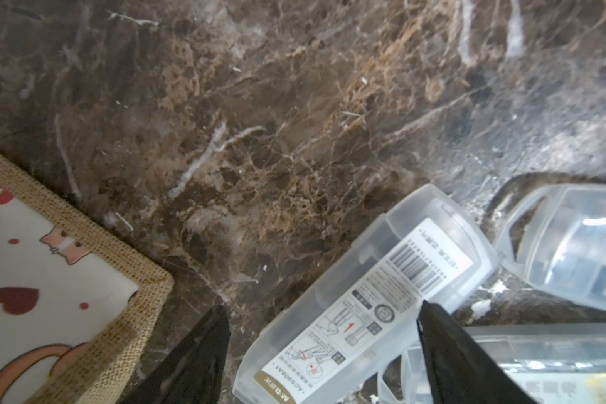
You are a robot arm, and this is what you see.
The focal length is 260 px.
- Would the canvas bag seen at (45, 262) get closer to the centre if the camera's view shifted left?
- Yes
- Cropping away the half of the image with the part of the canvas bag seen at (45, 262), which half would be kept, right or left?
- Right
